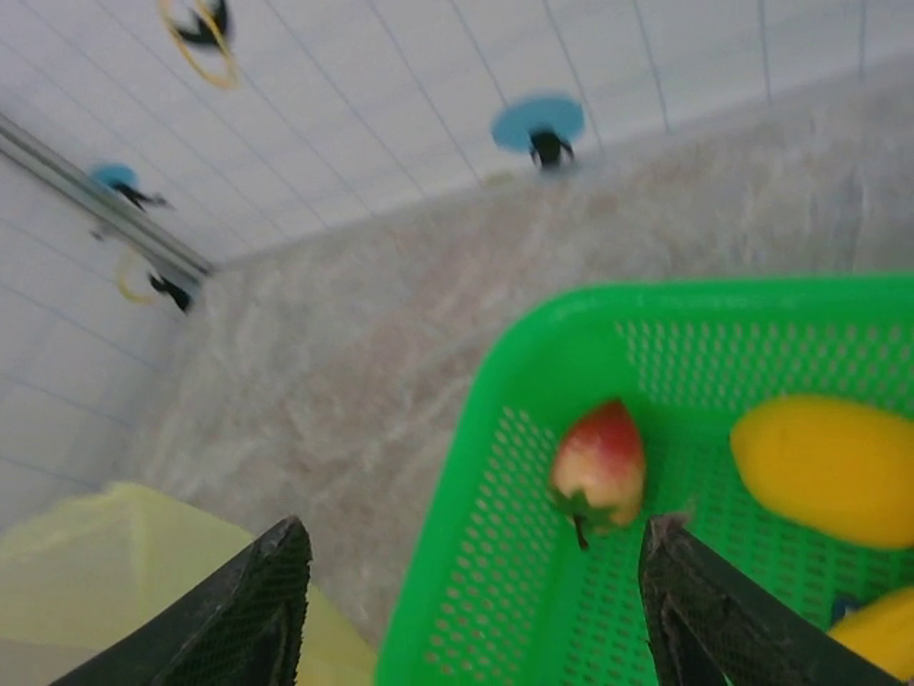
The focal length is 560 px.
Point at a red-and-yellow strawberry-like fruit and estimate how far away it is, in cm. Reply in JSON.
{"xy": [600, 460], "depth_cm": 28.0}
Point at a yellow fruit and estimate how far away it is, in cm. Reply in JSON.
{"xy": [829, 469], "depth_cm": 23.0}
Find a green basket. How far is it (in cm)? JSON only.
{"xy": [471, 429], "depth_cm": 29.0}
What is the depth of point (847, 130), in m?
0.372
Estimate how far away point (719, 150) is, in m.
0.422
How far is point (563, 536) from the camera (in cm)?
32.2
